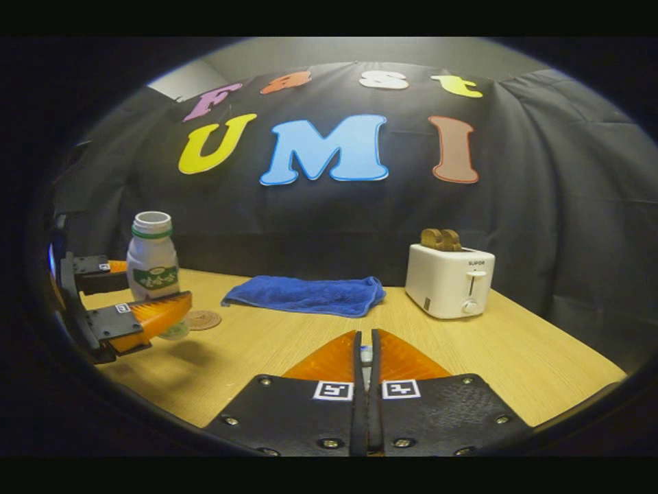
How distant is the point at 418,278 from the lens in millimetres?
483

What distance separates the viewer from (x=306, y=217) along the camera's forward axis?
64.3cm

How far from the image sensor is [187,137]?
2.426 feet

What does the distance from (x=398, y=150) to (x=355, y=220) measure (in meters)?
0.277

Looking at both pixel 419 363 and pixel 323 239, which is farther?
pixel 323 239

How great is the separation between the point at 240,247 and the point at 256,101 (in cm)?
72.1

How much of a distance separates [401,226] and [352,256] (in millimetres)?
173

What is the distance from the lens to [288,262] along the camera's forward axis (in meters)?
0.676

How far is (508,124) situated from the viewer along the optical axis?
45.8 cm

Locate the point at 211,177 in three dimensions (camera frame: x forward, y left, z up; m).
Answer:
(0.701, 0.445, 0.293)

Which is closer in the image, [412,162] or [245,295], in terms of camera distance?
[245,295]

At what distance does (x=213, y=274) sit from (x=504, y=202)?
1.035 m

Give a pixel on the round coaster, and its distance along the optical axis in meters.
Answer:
(203, 320), 0.361 meters

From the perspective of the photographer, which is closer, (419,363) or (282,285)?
(419,363)

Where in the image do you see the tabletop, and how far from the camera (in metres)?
(515,356), 0.190 metres

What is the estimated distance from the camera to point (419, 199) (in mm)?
577

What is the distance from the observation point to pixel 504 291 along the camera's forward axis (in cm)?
50.8

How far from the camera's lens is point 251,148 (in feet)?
2.225

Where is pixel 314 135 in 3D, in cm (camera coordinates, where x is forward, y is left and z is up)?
(62.8, 5.7, 40.9)
